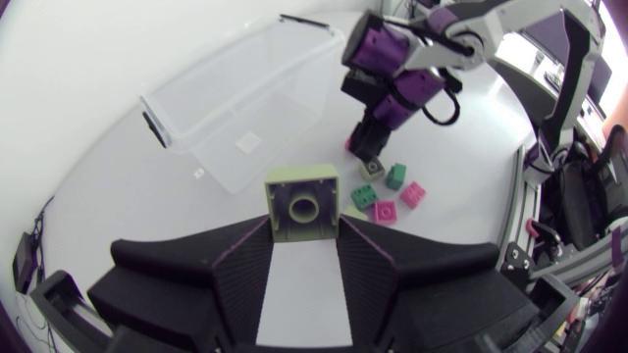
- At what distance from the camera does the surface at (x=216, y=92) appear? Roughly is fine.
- roughly 365 mm
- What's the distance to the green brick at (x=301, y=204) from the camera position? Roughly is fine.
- roughly 104 mm
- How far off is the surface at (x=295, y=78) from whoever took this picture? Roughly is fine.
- roughly 272 mm
